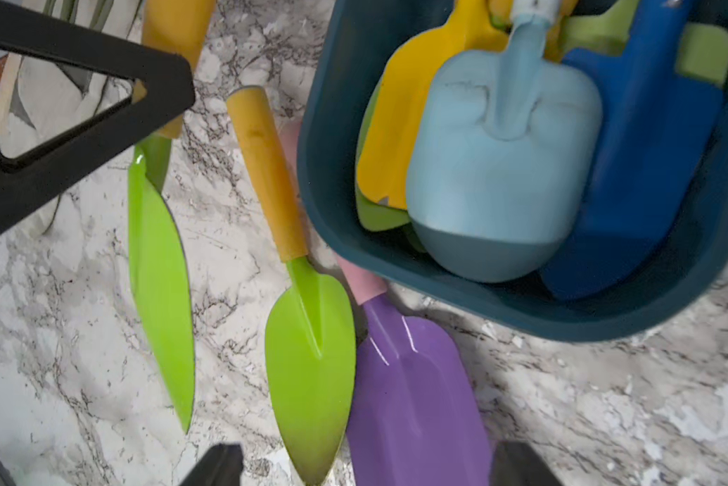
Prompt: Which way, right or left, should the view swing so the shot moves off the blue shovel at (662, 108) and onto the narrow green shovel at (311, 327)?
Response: left

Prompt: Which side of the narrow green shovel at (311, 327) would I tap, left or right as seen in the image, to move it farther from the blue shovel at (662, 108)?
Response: right

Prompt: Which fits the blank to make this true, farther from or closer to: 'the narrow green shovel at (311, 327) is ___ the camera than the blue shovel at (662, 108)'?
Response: farther from

